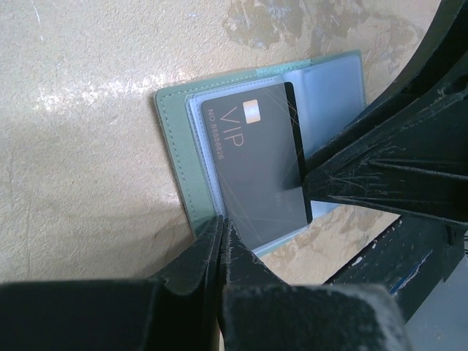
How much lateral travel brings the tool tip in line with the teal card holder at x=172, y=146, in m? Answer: left by 0.023 meters
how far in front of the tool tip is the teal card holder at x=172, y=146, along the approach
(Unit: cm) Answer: 1.9 centimeters
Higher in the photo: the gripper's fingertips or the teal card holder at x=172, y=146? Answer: the teal card holder at x=172, y=146
